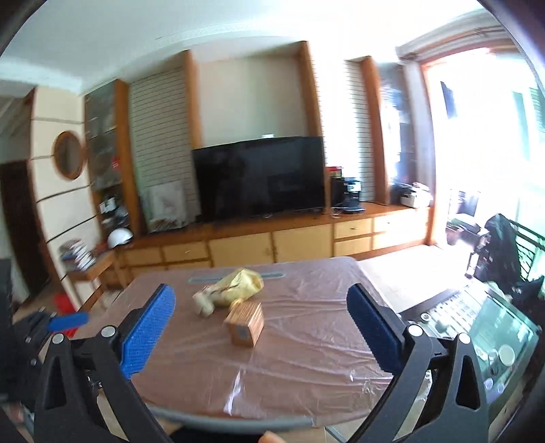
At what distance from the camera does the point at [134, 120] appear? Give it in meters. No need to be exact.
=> 1.8
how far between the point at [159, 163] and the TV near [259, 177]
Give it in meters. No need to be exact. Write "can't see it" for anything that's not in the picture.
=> 1.2
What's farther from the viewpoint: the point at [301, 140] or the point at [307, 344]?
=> point at [301, 140]
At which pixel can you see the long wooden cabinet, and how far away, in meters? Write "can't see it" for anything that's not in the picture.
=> [273, 245], 1.9 m
